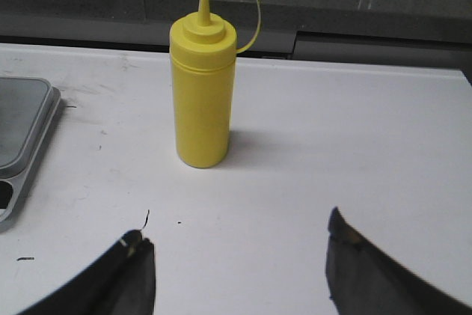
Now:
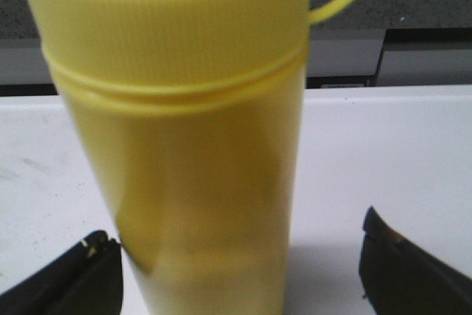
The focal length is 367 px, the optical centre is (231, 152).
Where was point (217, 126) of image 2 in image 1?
[211, 77]
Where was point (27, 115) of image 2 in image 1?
[94, 60]
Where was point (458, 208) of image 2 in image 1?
[310, 121]
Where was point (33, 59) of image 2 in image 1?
[97, 27]
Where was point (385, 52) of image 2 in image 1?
[297, 41]
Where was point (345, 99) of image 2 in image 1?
[273, 66]
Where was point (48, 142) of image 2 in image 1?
[111, 76]
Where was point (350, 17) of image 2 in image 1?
[276, 22]
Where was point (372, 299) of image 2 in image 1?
on the gripper
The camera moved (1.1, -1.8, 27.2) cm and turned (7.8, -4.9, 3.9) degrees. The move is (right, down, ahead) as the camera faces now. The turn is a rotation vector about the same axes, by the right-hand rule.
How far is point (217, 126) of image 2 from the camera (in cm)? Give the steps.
Match in image 1: (211, 77)
Lens distortion: small
With the camera's turn undone = (211, 77) rotated by (-7.8, 4.9, -3.9) degrees = (239, 128)
Disparity in x = 239 - 217 = 22 px
Pixels from centre = 239 - 231 = 8 px
Depth = (focal length * move right - pixels from centre * move ahead) / disparity = (367 * 1.1 - 8 * 27.2) / 22 = (403.7 - 217.6) / 22 = 186.1 / 22 = 8.5 cm
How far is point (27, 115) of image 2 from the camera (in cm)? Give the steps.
Match in image 1: (94, 60)
Lens distortion: small
With the camera's turn undone = (94, 60) rotated by (-7.8, 4.9, -3.9) degrees = (127, 121)
Disparity in x = 127 - 27 = 100 px
Pixels from centre = 127 - 231 = -104 px
Depth = (focal length * move right - pixels from centre * move ahead) / disparity = (367 * 1.1 - (-104) * 27.2) / 100 = (403.7 - (-2828.8)) / 100 = 3232.5 / 100 = 32.3 cm
